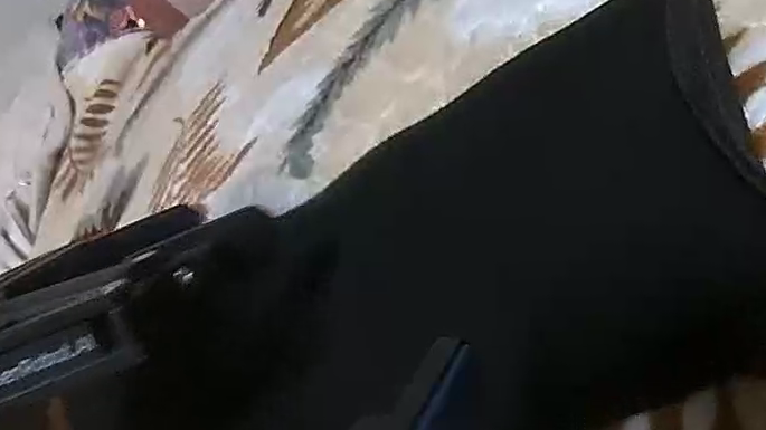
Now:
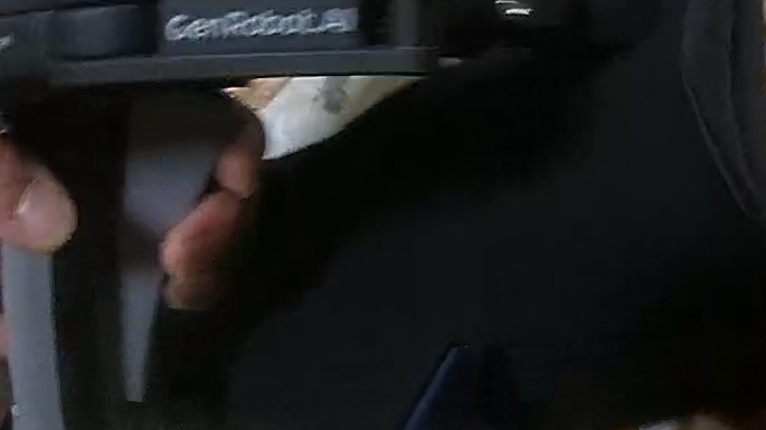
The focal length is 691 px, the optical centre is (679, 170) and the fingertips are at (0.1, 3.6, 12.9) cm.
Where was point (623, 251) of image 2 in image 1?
[641, 250]
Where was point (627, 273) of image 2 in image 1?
[649, 267]
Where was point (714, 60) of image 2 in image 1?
[700, 74]
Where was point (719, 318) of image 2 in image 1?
[736, 289]
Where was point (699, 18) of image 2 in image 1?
[679, 39]
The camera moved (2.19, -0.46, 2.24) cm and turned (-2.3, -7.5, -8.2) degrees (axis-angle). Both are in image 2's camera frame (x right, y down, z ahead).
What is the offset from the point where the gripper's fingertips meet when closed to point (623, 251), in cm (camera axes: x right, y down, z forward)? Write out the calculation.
Match in image 1: (641, 250)
Lens distortion: small
Corrected for the turn = (641, 250) rotated by (2.3, 7.5, 8.2) degrees = (722, 222)
Shift in x = 722 − 623 = 99 px
Pixels from centre = 722 − 679 = 43 px
Depth = (focal length × move right − pixels from centre × move ahead) / shift = (691 × 2.19 − 43 × 2.24) / 99 = (1513.29 − 96.32) / 99 = 1416.97 / 99 = 14.3 cm
Right of the camera = (x − centre x) × depth / focal length = (623 − 679) × 14.3 / 691 = -1.2 cm
Down from the camera = (y − centre y) × depth / focal length = (251 − 170) × 14.3 / 691 = 1.7 cm
Offset = (right, down, depth) − fingertips = (-1.2, 1.7, 14.3) − (0.1, 3.6, 12.9) = (-1.3, -1.9, 1.4) cm
Between the fingers? no
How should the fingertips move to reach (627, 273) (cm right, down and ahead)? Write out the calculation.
Match in image 1: (649, 267)
Lens distortion: small
Corrected for the turn = (649, 267) rotated by (2.3, 7.5, 8.2) degrees = (728, 240)
Shift in x = 728 − 627 = 101 px
Pixels from centre = 728 − 679 = 49 px
Depth = (focal length × move right − pixels from centre × move ahead) / shift = (691 × 2.19 − 49 × 2.24) / 101 = (1513.29 − 109.76) / 101 = 1403.53 / 101 = 13.9 cm
Right of the camera = (x − centre x) × depth / focal length = (627 − 679) × 13.9 / 691 = -1.0 cm
Down from the camera = (y − centre y) × depth / focal length = (273 − 170) × 13.9 / 691 = 2.1 cm
Offset = (right, down, depth) − fingertips = (-1.0, 2.1, 13.9) − (0.1, 3.6, 12.9) = (-1.1, -1.5, 1.0) cm
Between the fingers? maybe
